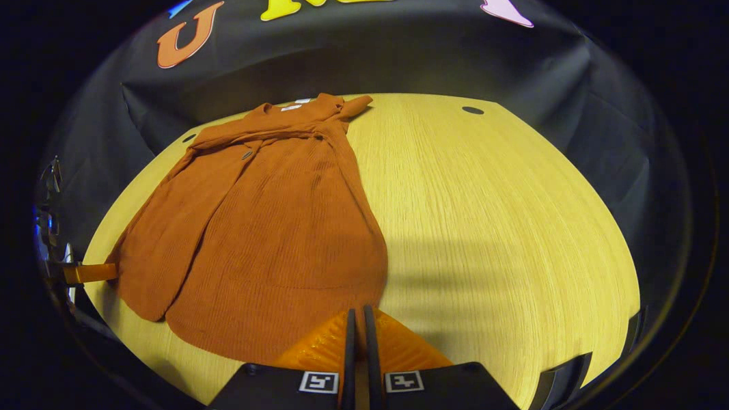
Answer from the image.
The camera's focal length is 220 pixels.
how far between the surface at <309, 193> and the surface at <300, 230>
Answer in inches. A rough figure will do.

2 inches.

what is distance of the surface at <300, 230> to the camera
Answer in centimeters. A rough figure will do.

20 centimeters.

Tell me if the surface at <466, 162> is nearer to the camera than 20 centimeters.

No.

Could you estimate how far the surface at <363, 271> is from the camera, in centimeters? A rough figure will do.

16 centimeters.

